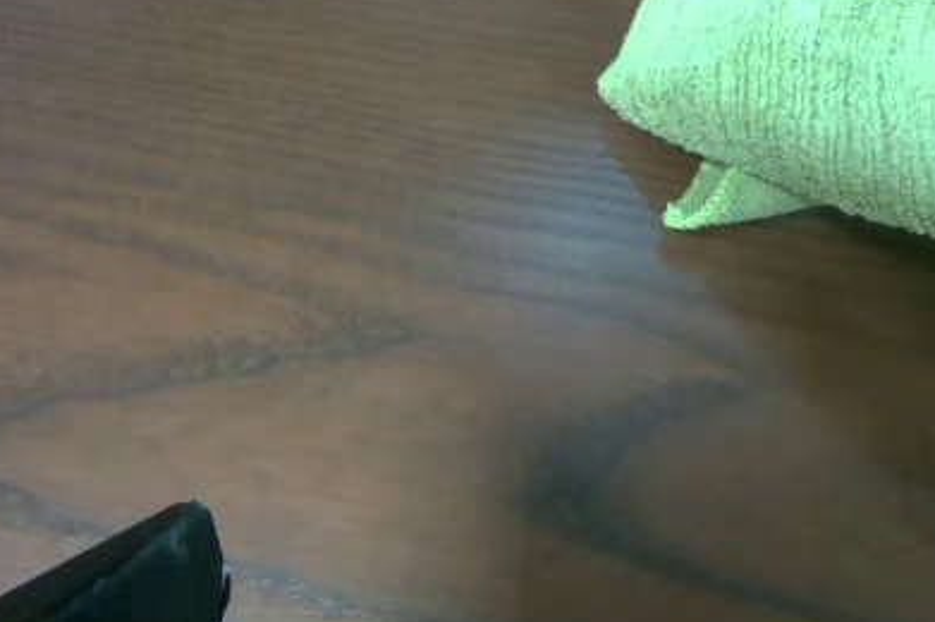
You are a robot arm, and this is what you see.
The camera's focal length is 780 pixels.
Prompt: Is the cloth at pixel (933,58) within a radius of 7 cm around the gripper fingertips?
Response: nope

